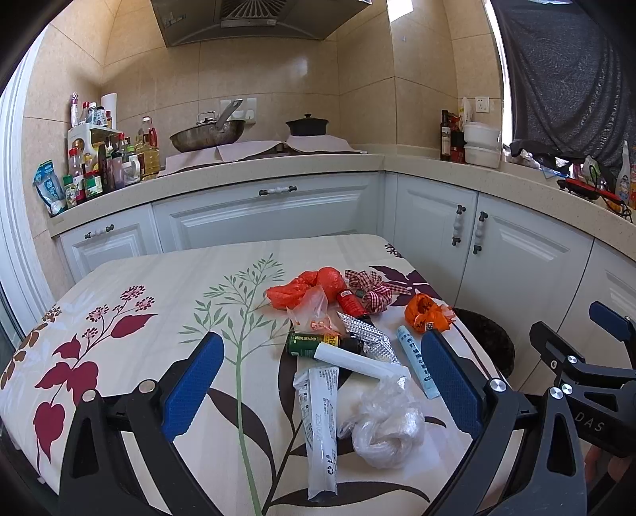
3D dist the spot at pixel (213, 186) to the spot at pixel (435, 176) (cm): 65
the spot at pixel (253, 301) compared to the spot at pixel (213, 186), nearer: spot at pixel (253, 301)
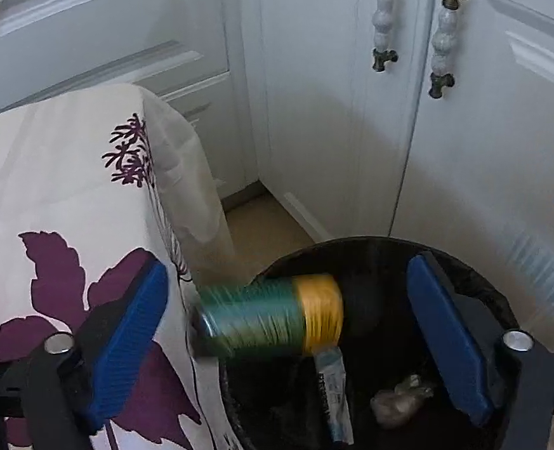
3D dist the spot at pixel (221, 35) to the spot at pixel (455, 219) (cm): 51
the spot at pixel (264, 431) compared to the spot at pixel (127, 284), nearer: spot at pixel (127, 284)
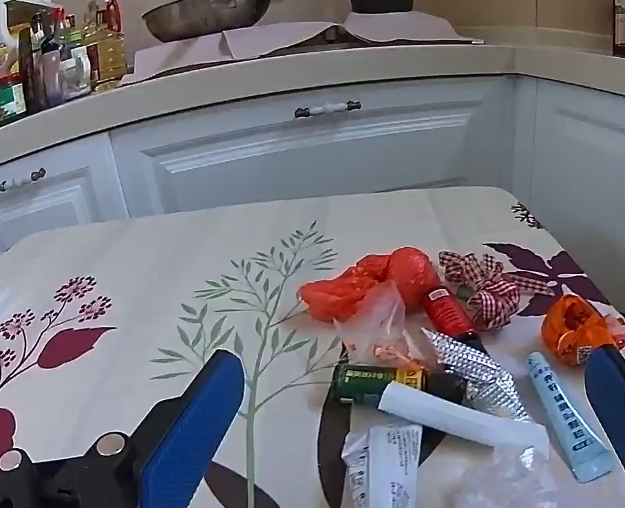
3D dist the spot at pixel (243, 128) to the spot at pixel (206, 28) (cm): 29
